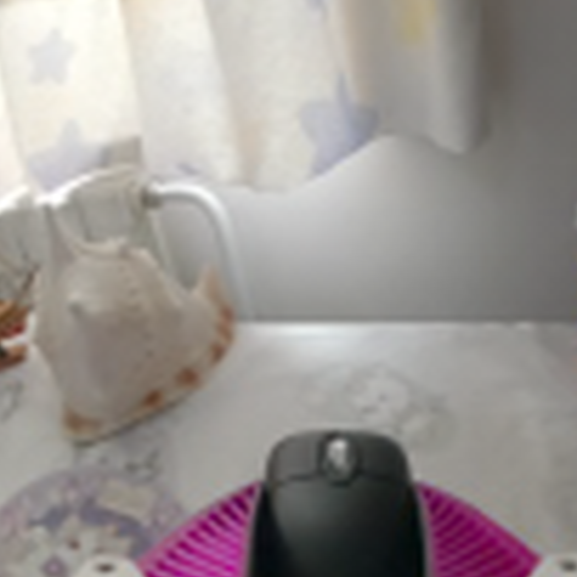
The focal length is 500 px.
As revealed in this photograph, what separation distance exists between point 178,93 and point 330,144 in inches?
7.91

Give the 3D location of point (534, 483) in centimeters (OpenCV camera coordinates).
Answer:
(17.5, 14.2, 30.6)

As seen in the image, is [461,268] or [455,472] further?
[461,268]

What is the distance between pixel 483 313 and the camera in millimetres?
727

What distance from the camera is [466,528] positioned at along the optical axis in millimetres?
110

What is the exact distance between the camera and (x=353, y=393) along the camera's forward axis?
1.394 ft

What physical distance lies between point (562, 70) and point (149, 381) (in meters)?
0.594

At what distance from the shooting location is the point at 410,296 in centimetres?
75.5

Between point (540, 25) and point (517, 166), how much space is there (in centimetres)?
19.7

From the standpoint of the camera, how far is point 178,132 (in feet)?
1.988

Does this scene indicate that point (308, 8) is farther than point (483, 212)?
No

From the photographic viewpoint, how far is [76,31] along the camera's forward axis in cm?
61.2

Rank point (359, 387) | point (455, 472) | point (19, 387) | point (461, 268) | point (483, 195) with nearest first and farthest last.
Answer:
point (455, 472), point (359, 387), point (19, 387), point (483, 195), point (461, 268)

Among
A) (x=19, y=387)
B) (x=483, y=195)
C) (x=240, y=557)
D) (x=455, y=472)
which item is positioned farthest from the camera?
(x=483, y=195)

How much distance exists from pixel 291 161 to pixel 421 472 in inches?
13.81

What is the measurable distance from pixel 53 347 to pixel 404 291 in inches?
20.58

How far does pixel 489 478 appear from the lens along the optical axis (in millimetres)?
321

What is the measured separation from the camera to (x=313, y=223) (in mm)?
742

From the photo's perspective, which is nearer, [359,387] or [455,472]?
[455,472]

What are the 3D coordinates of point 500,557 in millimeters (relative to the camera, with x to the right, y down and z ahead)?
(48, 63, 95)

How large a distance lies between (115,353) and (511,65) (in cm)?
55.6

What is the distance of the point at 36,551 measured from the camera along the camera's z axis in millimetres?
315

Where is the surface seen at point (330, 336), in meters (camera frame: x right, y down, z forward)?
(0.042, 0.048, 0.496)
